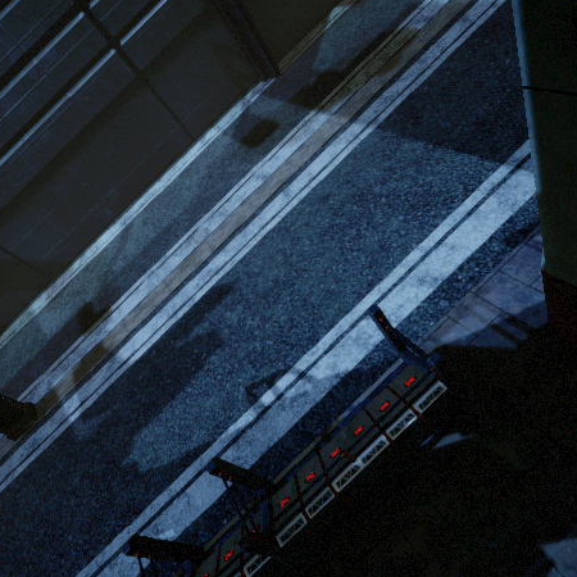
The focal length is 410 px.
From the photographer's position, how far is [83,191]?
37.4 ft

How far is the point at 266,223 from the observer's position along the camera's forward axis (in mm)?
8180

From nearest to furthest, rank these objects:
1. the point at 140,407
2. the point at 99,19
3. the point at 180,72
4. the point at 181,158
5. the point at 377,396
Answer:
the point at 377,396 → the point at 140,407 → the point at 99,19 → the point at 180,72 → the point at 181,158

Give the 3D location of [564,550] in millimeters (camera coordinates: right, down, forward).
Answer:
(2298, 2192, 3475)

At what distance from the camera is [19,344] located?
10954 millimetres

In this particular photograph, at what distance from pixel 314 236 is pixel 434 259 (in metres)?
2.21

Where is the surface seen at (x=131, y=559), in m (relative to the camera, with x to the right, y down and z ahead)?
(-2.16, 3.73, 5.47)

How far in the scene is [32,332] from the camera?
35.9 ft

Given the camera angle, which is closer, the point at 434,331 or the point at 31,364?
the point at 434,331

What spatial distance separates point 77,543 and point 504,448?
6.20 m

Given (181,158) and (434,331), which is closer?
(434,331)

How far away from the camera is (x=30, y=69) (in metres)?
9.42

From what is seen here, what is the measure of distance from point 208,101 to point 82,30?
3.52 metres

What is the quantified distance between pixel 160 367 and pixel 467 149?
6.31m

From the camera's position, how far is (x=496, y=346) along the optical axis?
4.66 m

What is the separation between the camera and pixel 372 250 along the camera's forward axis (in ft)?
20.9

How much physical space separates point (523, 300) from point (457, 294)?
0.73m

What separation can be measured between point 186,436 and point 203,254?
391 cm

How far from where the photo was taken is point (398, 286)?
18.9 ft

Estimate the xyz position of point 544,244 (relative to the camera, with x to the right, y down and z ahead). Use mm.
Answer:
(2043, -348, 3381)

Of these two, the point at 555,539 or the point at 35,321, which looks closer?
the point at 555,539

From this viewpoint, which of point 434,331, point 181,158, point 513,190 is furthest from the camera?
point 181,158

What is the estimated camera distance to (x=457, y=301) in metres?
5.20
